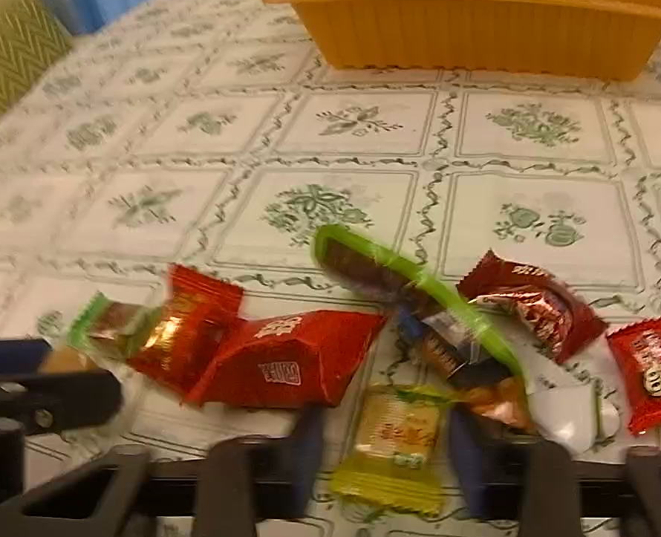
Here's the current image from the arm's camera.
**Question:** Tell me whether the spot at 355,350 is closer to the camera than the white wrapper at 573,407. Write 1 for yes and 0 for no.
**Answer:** 0

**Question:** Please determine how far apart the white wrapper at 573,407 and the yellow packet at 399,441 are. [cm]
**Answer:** 5

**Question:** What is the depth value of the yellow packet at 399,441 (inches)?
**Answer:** 6

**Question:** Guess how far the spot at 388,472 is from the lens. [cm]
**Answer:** 15

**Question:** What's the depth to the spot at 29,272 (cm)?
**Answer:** 27

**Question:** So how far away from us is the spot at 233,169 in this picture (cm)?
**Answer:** 30

